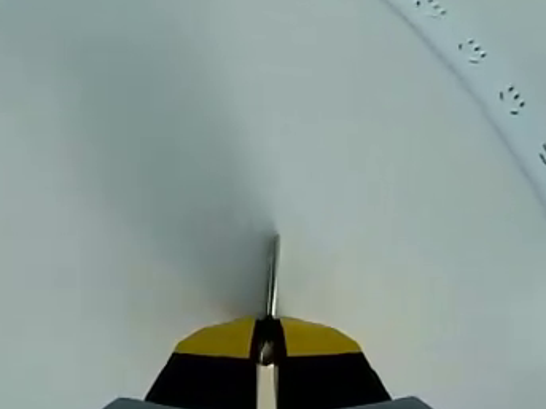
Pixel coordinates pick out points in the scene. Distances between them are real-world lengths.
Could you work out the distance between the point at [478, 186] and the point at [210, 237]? around 0.134 metres
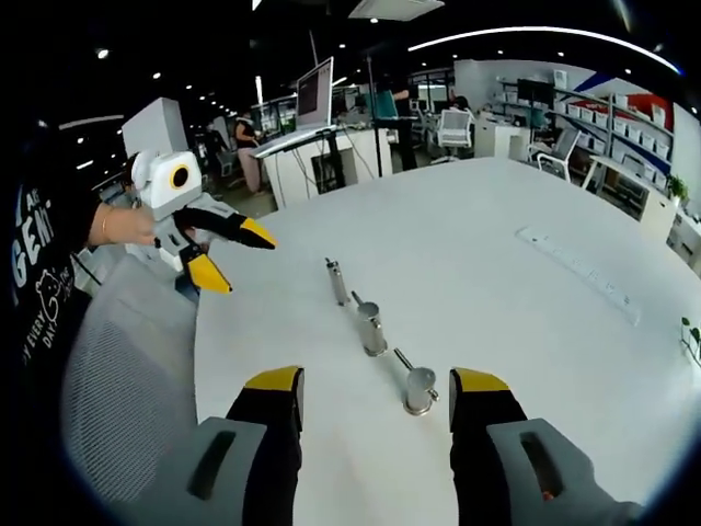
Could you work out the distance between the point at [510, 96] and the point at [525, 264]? around 5.589 metres
